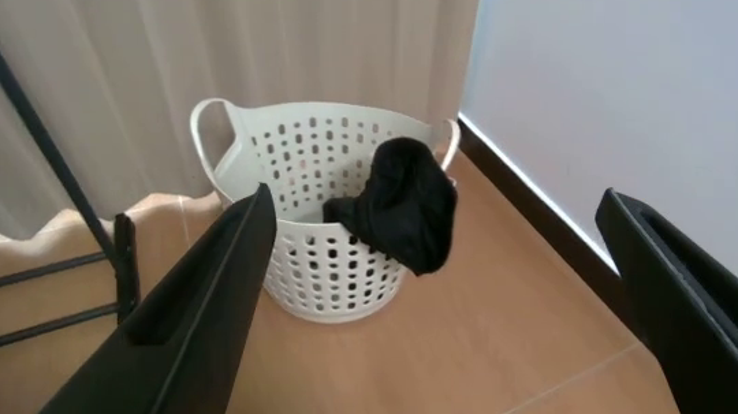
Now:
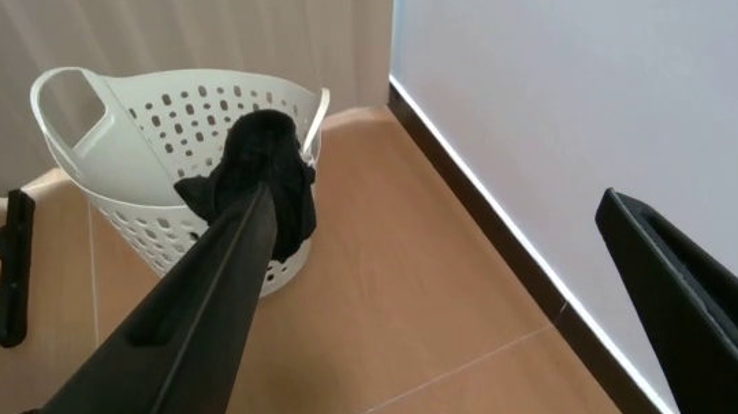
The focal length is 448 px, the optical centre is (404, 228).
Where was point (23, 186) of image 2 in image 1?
[127, 210]
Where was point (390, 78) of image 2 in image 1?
[459, 115]
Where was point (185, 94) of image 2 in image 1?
[297, 125]
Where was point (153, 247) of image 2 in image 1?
[287, 264]
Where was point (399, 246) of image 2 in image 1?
[485, 269]
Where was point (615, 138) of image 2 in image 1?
[722, 165]
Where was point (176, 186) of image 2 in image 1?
[325, 204]
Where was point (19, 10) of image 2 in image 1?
[159, 49]
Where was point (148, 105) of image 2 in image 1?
[266, 134]
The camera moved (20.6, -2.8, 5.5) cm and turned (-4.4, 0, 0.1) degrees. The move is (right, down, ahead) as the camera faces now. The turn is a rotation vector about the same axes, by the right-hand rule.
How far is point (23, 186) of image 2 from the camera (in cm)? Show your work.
Same point in image 1: (127, 210)
Lens distortion: small
Without the rotation = (127, 210) rotated by (4.4, 0, -0.1) degrees = (125, 176)
Shift in x = 125 - 23 = 102 px
Pixels from centre = 125 - 404 = -279 px
Depth = (focal length * move right - pixels from centre * move ahead) / shift = (448 * 20.6 - (-279) * 5.5) / 102 = (9228.8 - (-1534.5)) / 102 = 10763.3 / 102 = 105.5 cm
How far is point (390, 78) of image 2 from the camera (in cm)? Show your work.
Same point in image 1: (459, 115)
Lens distortion: small
Without the rotation = (459, 115) rotated by (4.4, 0, -0.1) degrees = (460, 78)
Shift in x = 460 - 390 = 70 px
Pixels from centre = 460 - 404 = 56 px
Depth = (focal length * move right - pixels from centre * move ahead) / shift = (448 * 20.6 - 56 * 5.5) / 70 = (9228.8 - 308) / 70 = 8920.8 / 70 = 127.4 cm
